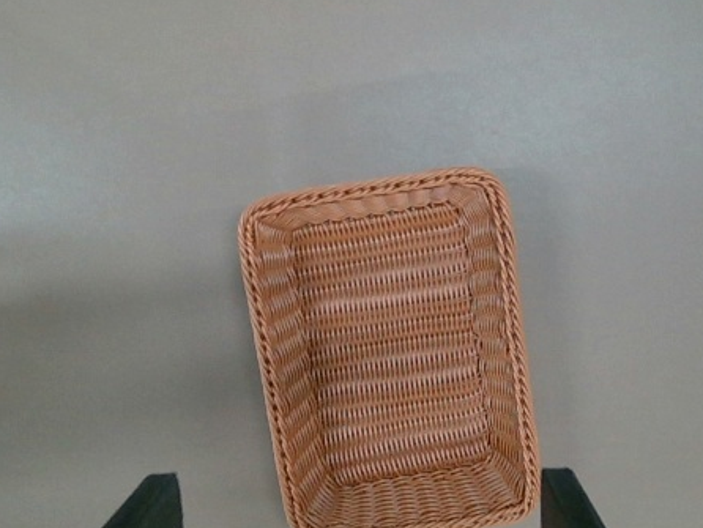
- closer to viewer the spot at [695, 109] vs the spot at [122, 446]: spot at [695, 109]
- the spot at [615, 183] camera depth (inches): 23
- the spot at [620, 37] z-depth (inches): 22
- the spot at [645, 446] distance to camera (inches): 24
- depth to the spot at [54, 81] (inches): 24
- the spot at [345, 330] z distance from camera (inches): 24
